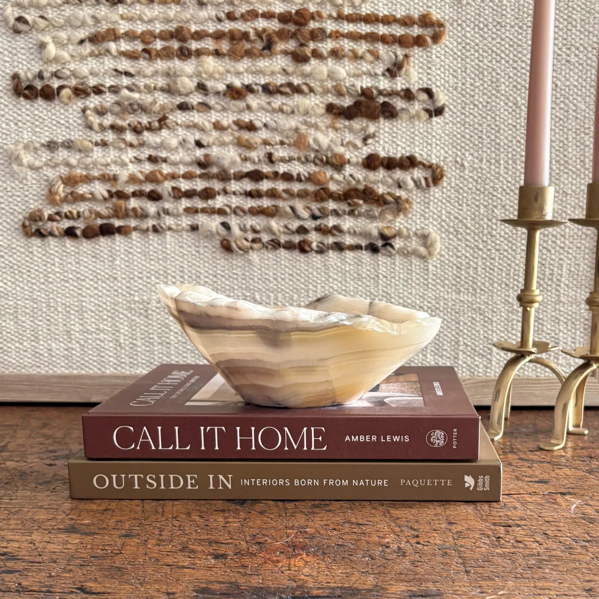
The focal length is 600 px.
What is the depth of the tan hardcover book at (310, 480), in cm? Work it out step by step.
Edge pixels: (68, 478), (500, 480)
Actual span ≈ 30.5 cm
Span in pixels = sqrt((500 - 68)^2 + (480 - 478)^2) = 432 px
Depth = focal length * actual span / span in pixels = 600 * 30.5 / 432 = 42.4 cm
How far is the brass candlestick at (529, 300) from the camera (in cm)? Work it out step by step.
Edge pixels: (521, 186), (508, 416)
Actual span ≈ 20.2 cm
Span in pixels = sqrt((521 - 508)^2 + (416 - 186)^2) = 230 px
Depth = focal length * actual span / span in pixels = 600 * 20.2 / 230 = 52.7 cm
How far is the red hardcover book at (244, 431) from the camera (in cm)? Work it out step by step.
Edge pixels: (81, 417), (479, 417)
Actual span ≈ 28.1 cm
Span in pixels = 479 - 81 = 398 px
Depth = focal length * actual span / span in pixels = 600 * 28.1 / 398 = 42.4 cm
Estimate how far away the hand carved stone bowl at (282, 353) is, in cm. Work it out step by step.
Edge pixels: (163, 304), (440, 322)
Actual span ≈ 19.6 cm
Span in pixels = sqrt((440 - 163)^2 + (322 - 304)^2) = 278 px
Depth = focal length * actual span / span in pixels = 600 * 19.6 / 278 = 42.3 cm
